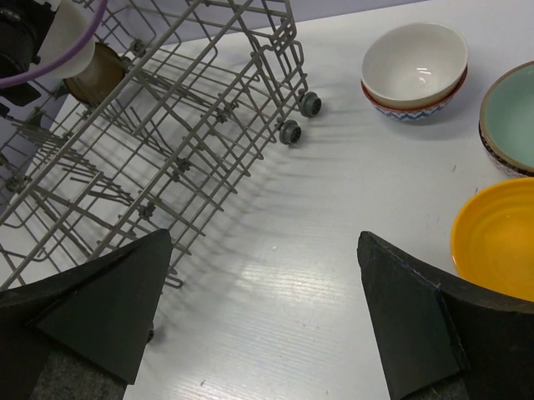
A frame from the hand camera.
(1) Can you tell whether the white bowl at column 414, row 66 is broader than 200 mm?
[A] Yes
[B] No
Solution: B
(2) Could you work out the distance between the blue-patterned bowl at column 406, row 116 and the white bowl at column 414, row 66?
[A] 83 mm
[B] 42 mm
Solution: A
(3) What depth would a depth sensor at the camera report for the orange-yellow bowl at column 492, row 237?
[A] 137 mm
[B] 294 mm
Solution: B
